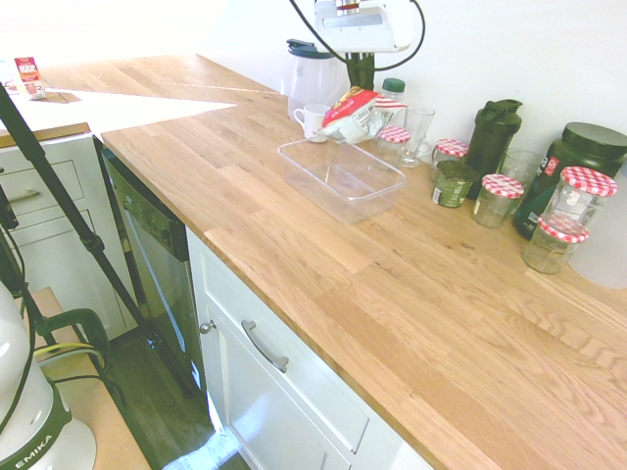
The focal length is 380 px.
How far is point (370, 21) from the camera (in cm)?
59.4
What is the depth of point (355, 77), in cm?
67.8
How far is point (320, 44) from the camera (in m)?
0.701
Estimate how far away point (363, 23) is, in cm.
60.6
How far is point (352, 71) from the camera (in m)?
0.678
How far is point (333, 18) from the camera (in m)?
0.649
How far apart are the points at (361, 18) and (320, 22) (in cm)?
10.0
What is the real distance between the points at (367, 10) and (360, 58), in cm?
8.2
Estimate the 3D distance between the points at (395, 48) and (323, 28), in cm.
17.0
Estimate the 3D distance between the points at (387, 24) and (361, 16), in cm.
6.1
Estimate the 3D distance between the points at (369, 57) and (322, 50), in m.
0.105
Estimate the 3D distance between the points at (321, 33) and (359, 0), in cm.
12.7
